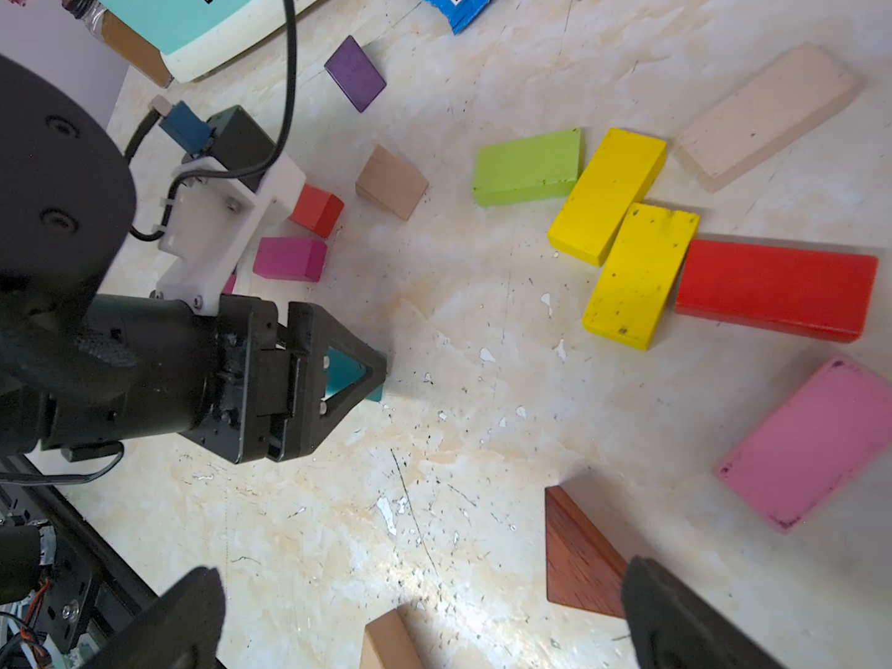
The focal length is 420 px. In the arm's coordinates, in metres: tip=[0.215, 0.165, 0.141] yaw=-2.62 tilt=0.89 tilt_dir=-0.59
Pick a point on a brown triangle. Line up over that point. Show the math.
Brown triangle: at (577, 558)
Going straight down, the gripper lands at: (536, 542)
Offset right in the picture ≈ 0.015 m
Offset up in the picture ≈ -0.005 m
Picture right, in the arm's axes = (cos(yaw), sin(yaw)) = (cos(-2.62), sin(-2.62)) = (-0.867, -0.498)
Picture up, in the arm's axes = (-sin(yaw), cos(yaw)) = (0.498, -0.867)
Move = offset right × picture right + offset up × picture up = 0.015 × (-0.867, -0.498) + (-0.005) × (0.498, -0.867) = (-0.015, -0.003) m
New position = tip + move = (0.215, 0.165) + (-0.015, -0.003) = (0.200, 0.162) m
Distance to move = √((-0.015)² + (-0.003)²) = 0.015 m
Lined up already (within 0.02 m)? 0.015 < 0.02, so yes
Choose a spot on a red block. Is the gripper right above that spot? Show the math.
Red block: at (774, 289)
Going straight down, the gripper lands at: (536, 542)
Offset right in the picture ≈ 0.100 m
Offset up in the picture ≈ 0.092 m
Picture right, in the arm's axes = (cos(yaw), sin(yaw)) = (cos(-2.62), sin(-2.62)) = (-0.867, -0.498)
Picture up, in the arm's axes = (-sin(yaw), cos(yaw)) = (0.498, -0.867)
Move = offset right × picture right + offset up × picture up = 0.100 × (-0.867, -0.498) + 0.092 × (0.498, -0.867) = (-0.041, -0.130) m
New position = tip + move = (0.215, 0.165) + (-0.041, -0.130) = (0.174, 0.035) m
Distance to move = √((-0.041)² + (-0.130)²) = 0.136 m
Lined up (within 0.02 m)? 0.136 ≥ 0.02, so no
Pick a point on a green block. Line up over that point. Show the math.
Green block: at (526, 166)
Going straight down, the gripper lands at: (536, 542)
Offset right in the picture ≈ 0.006 m (as if seen from straight overhead; perspective puts the point's pixel left of the landing spot)
Offset up in the picture ≈ 0.182 m
Picture right, in the arm's axes = (cos(yaw), sin(yaw)) = (cos(-2.62), sin(-2.62)) = (-0.867, -0.498)
Picture up, in the arm's axes = (-sin(yaw), cos(yaw)) = (0.498, -0.867)
Move = offset right × picture right + offset up × picture up = 0.006 × (-0.867, -0.498) + 0.182 × (0.498, -0.867) = (0.085, -0.161) m
New position = tip + move = (0.215, 0.165) + (0.085, -0.161) = (0.300, 0.004) m
Distance to move = √(0.085² + (-0.161)²) = 0.182 m
Lined up already (within 0.02 m)? 0.182 ≥ 0.02, so no
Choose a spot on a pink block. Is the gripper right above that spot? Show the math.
Pink block: at (818, 440)
Going straight down, the gripper lands at: (536, 542)
Offset right in the picture ≈ 0.102 m
Offset up in the picture ≈ 0.036 m
Picture right, in the arm's axes = (cos(yaw), sin(yaw)) = (cos(-2.62), sin(-2.62)) = (-0.867, -0.498)
Picture up, in the arm's axes = (-sin(yaw), cos(yaw)) = (0.498, -0.867)
Move = offset right × picture right + offset up × picture up = 0.102 × (-0.867, -0.498) + 0.036 × (0.498, -0.867) = (-0.071, -0.082) m
New position = tip + move = (0.215, 0.165) + (-0.071, -0.082) = (0.144, 0.083) m
Distance to move = √((-0.071)² + (-0.082)²) = 0.108 m
Lined up (within 0.02 m)? 0.108 ≥ 0.02, so no
